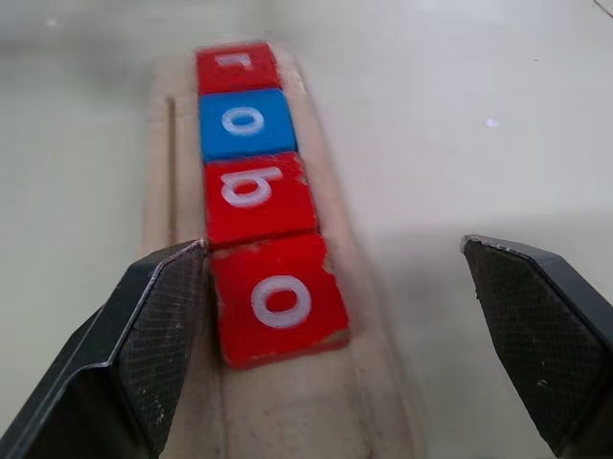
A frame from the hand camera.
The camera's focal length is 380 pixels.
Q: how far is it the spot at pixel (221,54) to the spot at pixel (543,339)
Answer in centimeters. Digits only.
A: 14.6
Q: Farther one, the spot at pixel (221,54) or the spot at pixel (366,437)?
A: spot at pixel (221,54)
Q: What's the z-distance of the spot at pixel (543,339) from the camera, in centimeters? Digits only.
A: 6.9
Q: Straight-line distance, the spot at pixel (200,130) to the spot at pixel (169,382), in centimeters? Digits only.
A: 8.6
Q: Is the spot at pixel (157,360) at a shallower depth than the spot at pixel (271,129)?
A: yes
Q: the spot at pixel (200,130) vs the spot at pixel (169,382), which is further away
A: spot at pixel (200,130)
